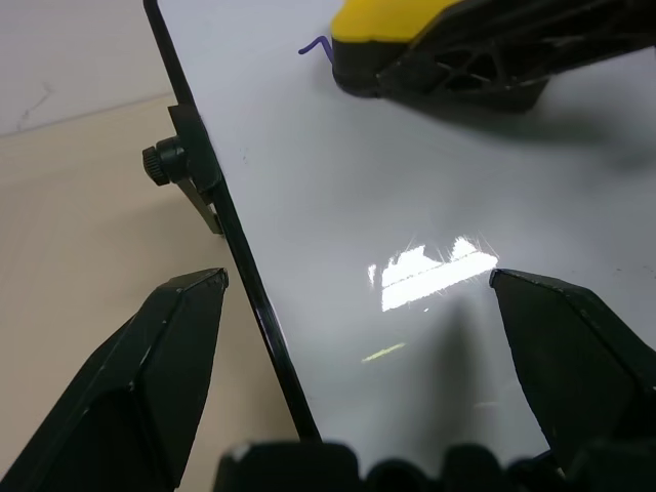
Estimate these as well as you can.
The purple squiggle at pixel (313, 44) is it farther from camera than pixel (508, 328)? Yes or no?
Yes
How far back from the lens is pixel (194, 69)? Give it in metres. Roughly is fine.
0.14
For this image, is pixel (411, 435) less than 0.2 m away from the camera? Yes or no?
Yes
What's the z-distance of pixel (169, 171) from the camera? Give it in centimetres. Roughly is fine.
12
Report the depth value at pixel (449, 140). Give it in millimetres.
133
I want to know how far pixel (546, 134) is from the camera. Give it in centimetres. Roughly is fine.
13
